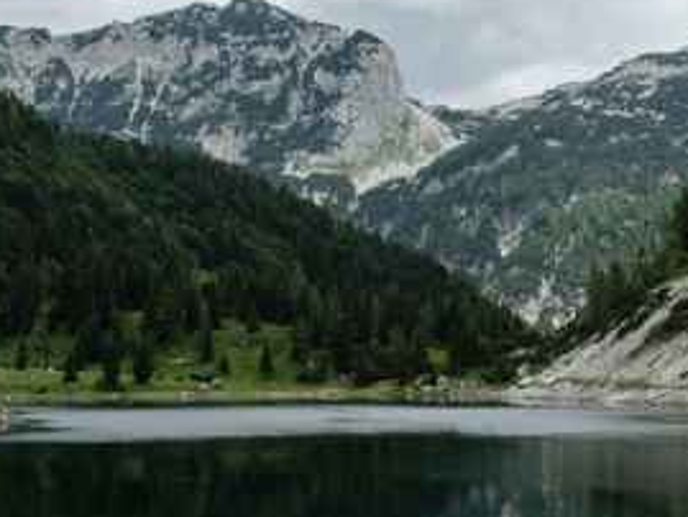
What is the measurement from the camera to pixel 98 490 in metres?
72.8

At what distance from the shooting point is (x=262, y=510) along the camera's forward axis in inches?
2539

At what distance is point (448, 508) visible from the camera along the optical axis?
2500 inches

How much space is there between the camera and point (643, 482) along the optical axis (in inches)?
2748

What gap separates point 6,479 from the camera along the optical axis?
252 feet
